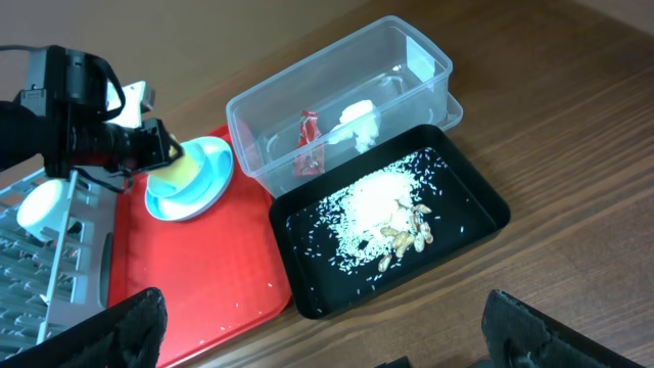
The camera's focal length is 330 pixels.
The lateral offset of the black tray @ (x=480, y=204) from the gripper fingertips is 194mm to the right.
Along the tool axis, the black tray @ (x=480, y=204) sits beyond the tool tip by 294mm.
